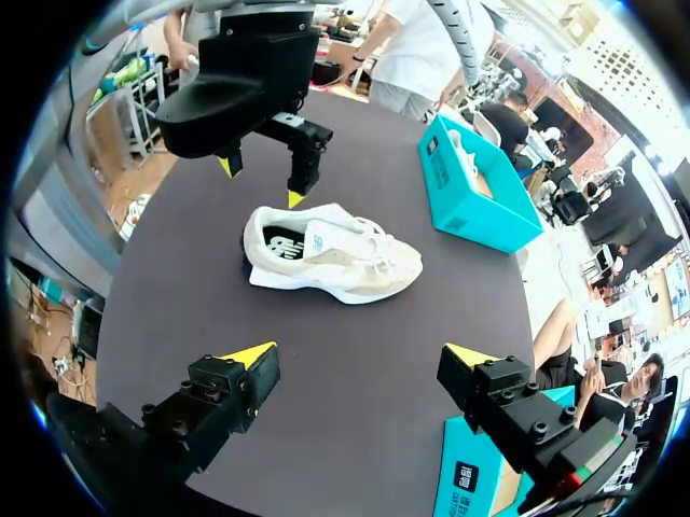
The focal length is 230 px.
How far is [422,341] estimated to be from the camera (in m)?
0.373

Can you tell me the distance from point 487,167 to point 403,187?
0.439m

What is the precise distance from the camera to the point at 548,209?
9.020 feet

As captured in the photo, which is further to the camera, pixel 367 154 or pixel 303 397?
pixel 367 154

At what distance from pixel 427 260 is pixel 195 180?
0.527 metres

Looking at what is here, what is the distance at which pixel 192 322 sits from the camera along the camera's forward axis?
266 mm

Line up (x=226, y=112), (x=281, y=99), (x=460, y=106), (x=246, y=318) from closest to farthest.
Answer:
(x=226, y=112), (x=281, y=99), (x=246, y=318), (x=460, y=106)

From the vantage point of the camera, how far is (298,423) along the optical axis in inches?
10.14

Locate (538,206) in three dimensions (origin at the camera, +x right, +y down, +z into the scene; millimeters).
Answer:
(2848, -942, 2726)

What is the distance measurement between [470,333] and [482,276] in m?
0.156

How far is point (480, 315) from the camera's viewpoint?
44.2 cm

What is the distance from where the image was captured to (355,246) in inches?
12.37

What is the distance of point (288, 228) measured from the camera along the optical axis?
0.323 meters

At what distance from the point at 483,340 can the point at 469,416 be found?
0.421m

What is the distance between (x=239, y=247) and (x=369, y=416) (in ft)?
1.126

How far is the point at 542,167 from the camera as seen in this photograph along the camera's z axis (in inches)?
83.45

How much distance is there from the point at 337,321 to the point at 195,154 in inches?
11.86

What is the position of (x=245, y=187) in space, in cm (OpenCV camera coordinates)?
(-23.1, -15.5, 39.5)

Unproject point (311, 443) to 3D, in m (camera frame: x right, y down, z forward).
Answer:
(-0.072, 0.258, 0.248)

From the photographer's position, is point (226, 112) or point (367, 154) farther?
point (367, 154)

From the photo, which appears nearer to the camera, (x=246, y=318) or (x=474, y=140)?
(x=246, y=318)

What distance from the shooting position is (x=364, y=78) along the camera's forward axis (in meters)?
2.106

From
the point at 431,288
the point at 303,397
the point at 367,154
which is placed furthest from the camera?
the point at 367,154
